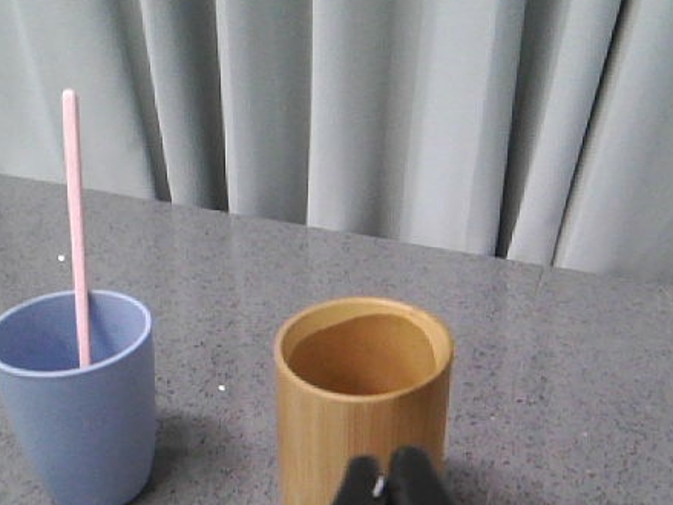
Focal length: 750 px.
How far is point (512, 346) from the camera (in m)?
0.57
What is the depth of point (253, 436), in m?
0.47
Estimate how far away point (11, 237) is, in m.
0.69
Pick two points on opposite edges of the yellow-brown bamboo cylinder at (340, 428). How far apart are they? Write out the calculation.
Actual size ≈ 7.3 cm
Endpoints: (277, 431), (444, 424)
Apparent size = √((444 − 277)² + (431 − 424)²) = 167 px
